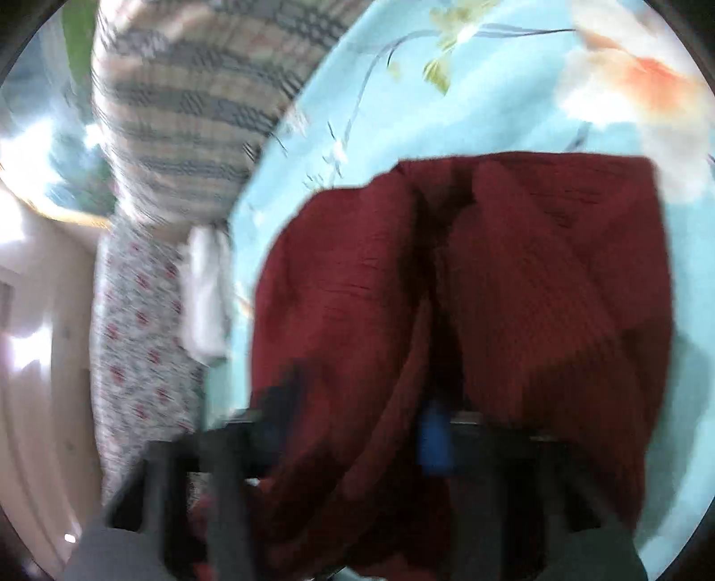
The z-distance from the camera to the surface at (397, 101) is 15.0 cm.
The segment joining the surface at (164, 152) and the surface at (503, 482) has a length of 50.7 cm.
Seen from the camera, the surface at (329, 134) lies at a depth of 22.2 cm.
The estimated depth of the surface at (503, 482) from the camera is 5.3 cm.
